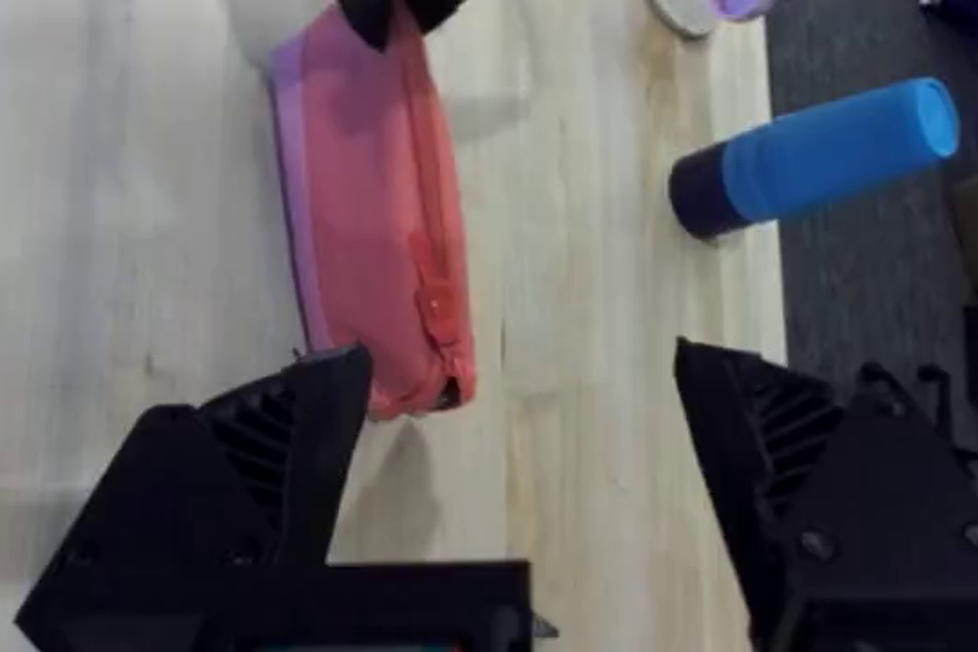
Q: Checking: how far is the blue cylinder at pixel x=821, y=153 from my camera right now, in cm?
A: The camera is 45.4 centimetres from the blue cylinder at pixel x=821, y=153.
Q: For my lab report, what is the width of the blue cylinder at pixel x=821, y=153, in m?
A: About 0.069 metres.
